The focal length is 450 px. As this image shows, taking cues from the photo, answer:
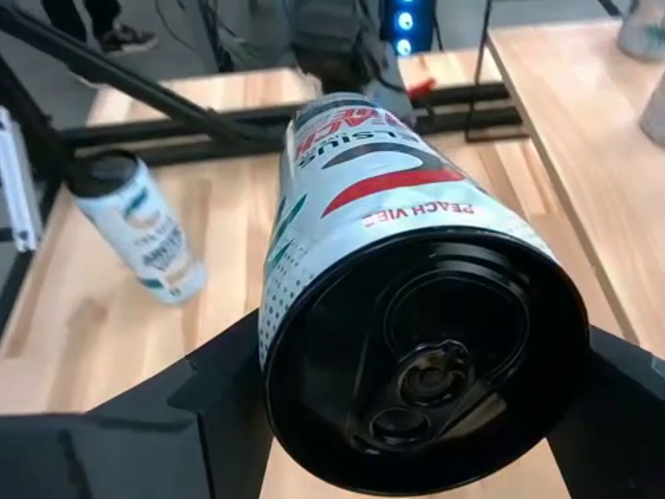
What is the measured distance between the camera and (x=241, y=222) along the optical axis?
1.691 ft

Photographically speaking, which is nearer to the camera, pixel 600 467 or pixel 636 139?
pixel 600 467

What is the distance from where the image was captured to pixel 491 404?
0.081 meters

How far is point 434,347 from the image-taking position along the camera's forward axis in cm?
7.2

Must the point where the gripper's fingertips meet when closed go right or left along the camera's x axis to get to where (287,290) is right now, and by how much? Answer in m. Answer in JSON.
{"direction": "left", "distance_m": 0.027}

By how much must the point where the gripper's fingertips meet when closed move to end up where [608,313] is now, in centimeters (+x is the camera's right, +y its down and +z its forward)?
(23.8, 4.3, 29.0)

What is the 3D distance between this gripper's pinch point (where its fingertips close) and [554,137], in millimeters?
300

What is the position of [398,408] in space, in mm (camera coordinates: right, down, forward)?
(11, 27, 77)

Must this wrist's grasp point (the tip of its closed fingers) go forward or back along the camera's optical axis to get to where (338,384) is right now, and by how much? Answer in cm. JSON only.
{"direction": "back", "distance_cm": 3.2}

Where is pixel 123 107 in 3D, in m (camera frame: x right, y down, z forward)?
(-0.290, -0.199, 0.652)

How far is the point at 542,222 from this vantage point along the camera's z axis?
1.541ft

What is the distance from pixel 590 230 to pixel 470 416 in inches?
10.02

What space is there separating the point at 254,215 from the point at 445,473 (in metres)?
0.456

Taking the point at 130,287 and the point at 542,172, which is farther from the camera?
the point at 542,172

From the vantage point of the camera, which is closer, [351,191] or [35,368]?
[351,191]

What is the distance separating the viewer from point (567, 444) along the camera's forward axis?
8.2 cm

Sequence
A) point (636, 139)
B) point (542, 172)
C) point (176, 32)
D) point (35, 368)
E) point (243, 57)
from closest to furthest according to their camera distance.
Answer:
point (636, 139) < point (35, 368) < point (542, 172) < point (243, 57) < point (176, 32)

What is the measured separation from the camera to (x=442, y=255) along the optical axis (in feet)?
0.217

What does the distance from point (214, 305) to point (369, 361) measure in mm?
400

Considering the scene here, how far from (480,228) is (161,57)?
8.035 ft

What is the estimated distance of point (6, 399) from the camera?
0.418 meters

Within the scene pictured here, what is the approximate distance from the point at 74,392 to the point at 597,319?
47.6cm

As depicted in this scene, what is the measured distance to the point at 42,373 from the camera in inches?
16.89

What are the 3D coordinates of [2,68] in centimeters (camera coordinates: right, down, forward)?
(-32.9, -18.1, 47.5)

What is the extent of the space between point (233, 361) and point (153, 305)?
419 mm

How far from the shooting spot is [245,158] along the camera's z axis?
0.577m

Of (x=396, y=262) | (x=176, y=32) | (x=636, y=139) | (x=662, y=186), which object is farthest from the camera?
(x=176, y=32)
